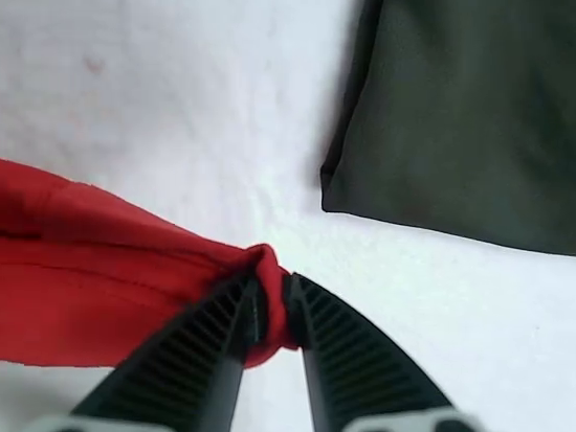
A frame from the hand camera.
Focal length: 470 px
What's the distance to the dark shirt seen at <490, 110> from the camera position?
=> The camera is 17.6 cm from the dark shirt seen at <490, 110>.
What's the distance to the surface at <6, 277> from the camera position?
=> The camera is 17.9 cm from the surface at <6, 277>.
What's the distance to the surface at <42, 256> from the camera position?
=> The camera is 18.1 cm from the surface at <42, 256>.
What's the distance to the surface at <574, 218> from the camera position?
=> The camera is 18.5 cm from the surface at <574, 218>.
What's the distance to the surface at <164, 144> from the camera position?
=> The camera is 20.2 cm from the surface at <164, 144>.
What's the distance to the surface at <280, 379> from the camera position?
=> The camera is 24.5 cm from the surface at <280, 379>.
